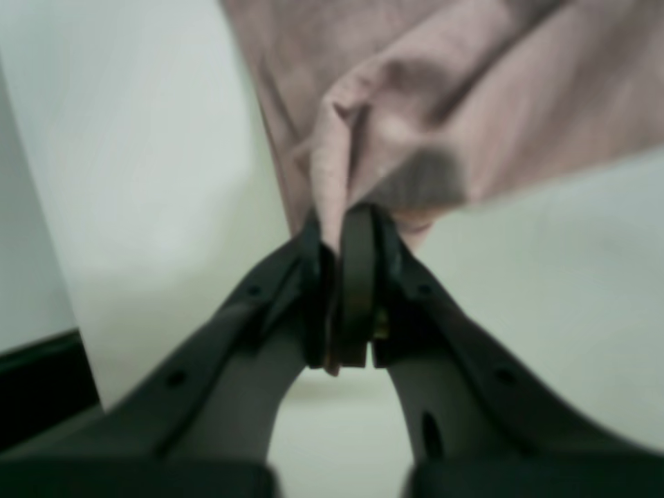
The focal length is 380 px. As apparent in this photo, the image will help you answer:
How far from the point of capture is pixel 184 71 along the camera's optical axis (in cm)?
23.1

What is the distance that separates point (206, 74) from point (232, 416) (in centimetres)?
21.2

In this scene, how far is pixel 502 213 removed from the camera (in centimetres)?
15.9

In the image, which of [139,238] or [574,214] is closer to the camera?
[574,214]

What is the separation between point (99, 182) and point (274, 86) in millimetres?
161

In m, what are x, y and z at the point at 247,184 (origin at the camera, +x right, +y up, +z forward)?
(-0.048, 0.037, 0.220)

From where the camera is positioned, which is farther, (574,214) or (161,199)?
(161,199)

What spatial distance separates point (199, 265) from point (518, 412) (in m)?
0.22

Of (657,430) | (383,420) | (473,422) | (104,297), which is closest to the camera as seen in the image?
(473,422)

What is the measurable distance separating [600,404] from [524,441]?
0.14m

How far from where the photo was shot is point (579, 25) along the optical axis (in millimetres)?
136

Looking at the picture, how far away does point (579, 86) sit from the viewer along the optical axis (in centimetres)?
13.6

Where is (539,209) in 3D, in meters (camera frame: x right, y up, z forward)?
(0.086, 0.016, 0.152)

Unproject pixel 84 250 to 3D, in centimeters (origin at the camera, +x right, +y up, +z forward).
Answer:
(-18.9, -0.1, 29.3)

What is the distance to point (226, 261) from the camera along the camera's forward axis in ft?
0.77

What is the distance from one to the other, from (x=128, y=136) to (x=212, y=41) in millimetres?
89

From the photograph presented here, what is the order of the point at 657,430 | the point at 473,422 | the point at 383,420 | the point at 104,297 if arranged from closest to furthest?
the point at 473,422
the point at 657,430
the point at 383,420
the point at 104,297

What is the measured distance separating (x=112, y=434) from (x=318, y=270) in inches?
2.03

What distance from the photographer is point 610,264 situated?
145 mm

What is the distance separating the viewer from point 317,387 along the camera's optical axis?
0.22 m

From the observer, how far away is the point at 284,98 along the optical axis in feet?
0.64

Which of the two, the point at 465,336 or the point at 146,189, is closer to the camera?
the point at 465,336

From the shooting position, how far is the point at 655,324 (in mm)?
141
